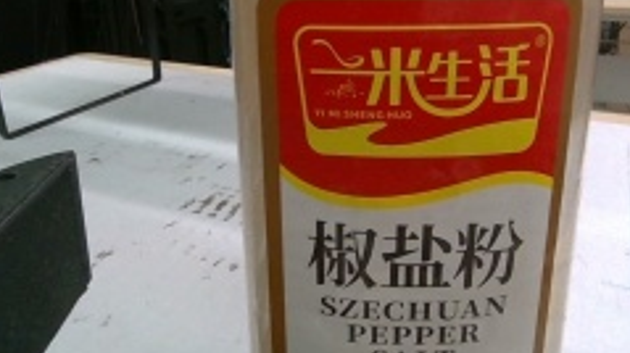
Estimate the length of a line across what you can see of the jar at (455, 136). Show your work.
Physical size ≈ 6.5 cm
Edges: (241, 136), (583, 136)
Size in pixels = 583 - 241 = 342 px
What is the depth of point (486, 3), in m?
0.094
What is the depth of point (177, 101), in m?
0.580
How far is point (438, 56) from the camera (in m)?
0.096
